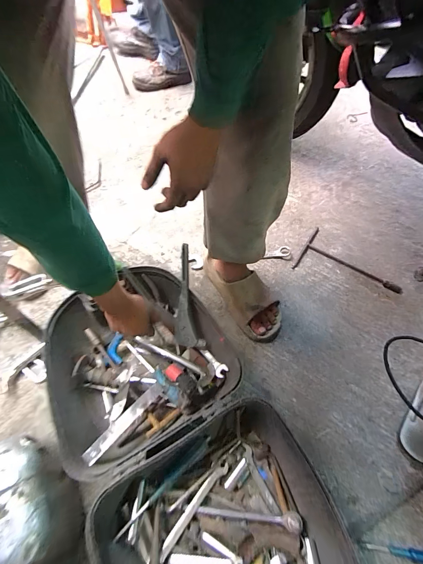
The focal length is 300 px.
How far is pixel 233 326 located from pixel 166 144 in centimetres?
53.2

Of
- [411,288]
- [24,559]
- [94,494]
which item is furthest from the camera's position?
[411,288]

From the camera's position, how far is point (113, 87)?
1.355m

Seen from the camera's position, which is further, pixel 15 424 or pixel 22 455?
pixel 15 424

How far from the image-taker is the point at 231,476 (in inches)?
23.37

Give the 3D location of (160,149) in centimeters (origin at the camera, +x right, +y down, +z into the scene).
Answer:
(-7.1, -18.3, 41.4)

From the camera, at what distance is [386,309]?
83.3 centimetres

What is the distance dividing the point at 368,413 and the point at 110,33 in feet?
6.334

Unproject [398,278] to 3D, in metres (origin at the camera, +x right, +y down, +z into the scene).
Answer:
(0.553, -0.010, 0.889)

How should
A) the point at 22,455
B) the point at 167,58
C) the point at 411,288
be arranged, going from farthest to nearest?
the point at 167,58, the point at 411,288, the point at 22,455

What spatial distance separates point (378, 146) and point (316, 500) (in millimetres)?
1252

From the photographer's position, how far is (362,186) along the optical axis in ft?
3.574

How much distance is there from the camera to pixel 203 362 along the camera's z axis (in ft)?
2.304

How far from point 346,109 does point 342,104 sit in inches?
1.12

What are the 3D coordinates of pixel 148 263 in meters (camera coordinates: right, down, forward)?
(-0.189, -0.057, 0.903)

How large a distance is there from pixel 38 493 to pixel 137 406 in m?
0.208

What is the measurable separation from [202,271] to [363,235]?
1.741 ft

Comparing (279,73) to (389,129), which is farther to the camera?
(389,129)

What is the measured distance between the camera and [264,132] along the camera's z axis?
0.434 meters

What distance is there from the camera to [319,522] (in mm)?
532

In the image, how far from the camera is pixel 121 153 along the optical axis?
1.165 meters

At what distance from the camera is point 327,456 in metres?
0.648

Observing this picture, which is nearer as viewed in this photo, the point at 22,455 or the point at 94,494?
the point at 22,455
